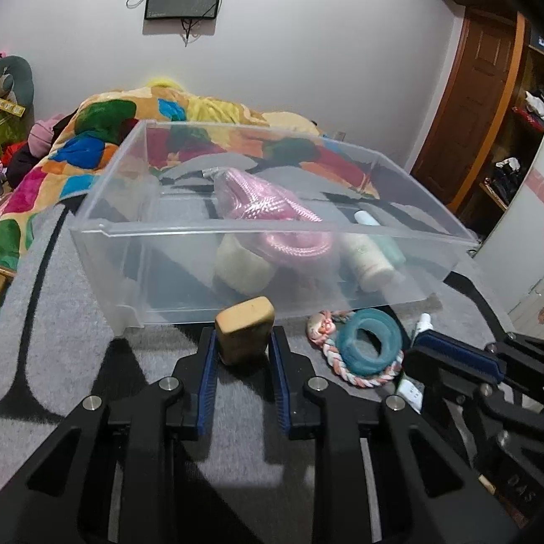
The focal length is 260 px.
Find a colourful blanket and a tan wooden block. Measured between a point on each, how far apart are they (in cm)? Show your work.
Colourful blanket: at (111, 126), depth ≈ 48.2 cm
Tan wooden block: at (245, 329), depth ≈ 10.3 cm
Difference across the image ≈ 48.6 cm
Depth difference = 48.2 − 10.3 = 37.9 cm
Distance = √(difference across the image² + depth difference²) = √(48.6² + 37.9²) = 61.6 cm
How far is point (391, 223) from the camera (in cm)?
24.0
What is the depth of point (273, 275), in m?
0.120
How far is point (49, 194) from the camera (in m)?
0.362
